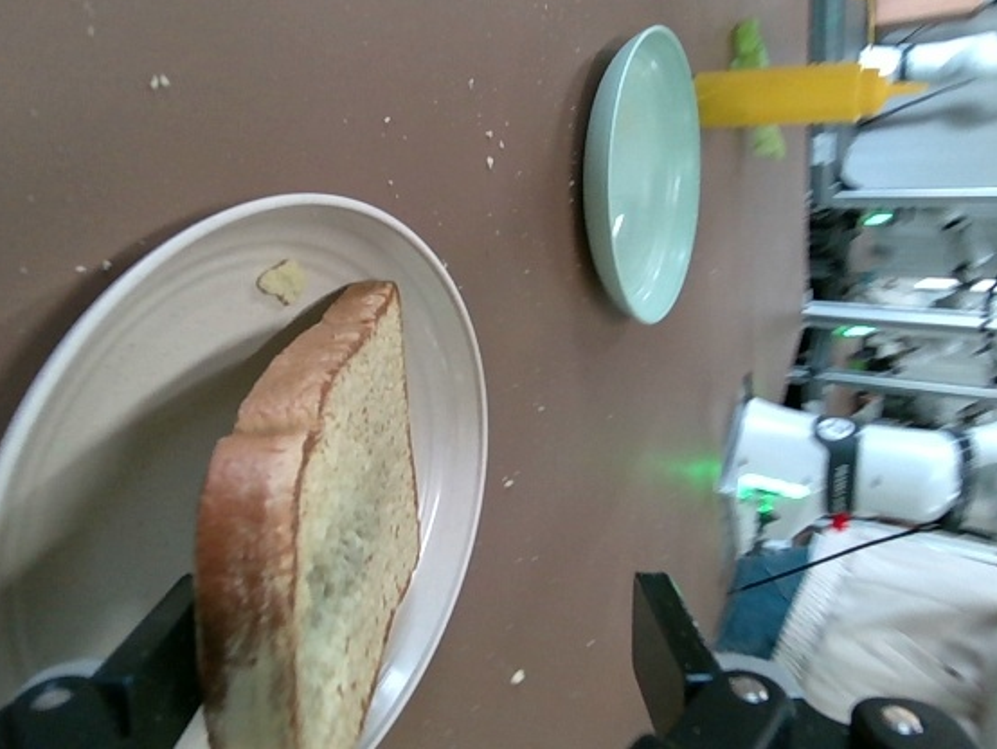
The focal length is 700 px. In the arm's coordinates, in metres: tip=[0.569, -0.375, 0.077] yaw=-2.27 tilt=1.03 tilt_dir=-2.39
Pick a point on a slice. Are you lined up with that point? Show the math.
Slice: pixel (315, 533)
Going straight down, the gripper lands at: (354, 562)
Offset right in the image ≈ -0.022 m
Offset up in the image ≈ 0.020 m
Image right, in the arm's axes = (cos(yaw), sin(yaw)) = (cos(-2.27), sin(-2.27)) = (-0.644, -0.765)
Image up, in the arm's axes = (-sin(yaw), cos(yaw)) = (0.765, -0.644)
Move = offset right * image right + offset up * image up = -0.022 * (-0.644, -0.765) + 0.020 * (0.765, -0.644) = (0.029, 0.004) m
Goal = tip + move = (0.569, -0.375) + (0.029, 0.004) = (0.598, -0.371) m
Length of the move = sqrt(0.029^2 + 0.004^2) = 0.029 m
Lined up (within 0.02 m)? 0.029 >= 0.02, so no
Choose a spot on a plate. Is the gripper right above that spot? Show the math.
Plate: pixel (110, 407)
Going straight down, the gripper lands at: (354, 562)
Offset right in the image ≈ -0.026 m
Offset up in the image ≈ 0.040 m
Image right, in the arm's axes = (cos(yaw), sin(yaw)) = (cos(-2.27), sin(-2.27)) = (-0.644, -0.765)
Image up, in the arm's axes = (-sin(yaw), cos(yaw)) = (0.765, -0.644)
Move = offset right * image right + offset up * image up = -0.026 * (-0.644, -0.765) + 0.040 * (0.765, -0.644) = (0.047, -0.006) m
Goal = tip + move = (0.569, -0.375) + (0.047, -0.006) = (0.616, -0.381) m
Length of the move = sqrt(0.047^2 + (-0.006)^2) = 0.047 m
Lined up (within 0.02 m)? 0.047 >= 0.02, so no
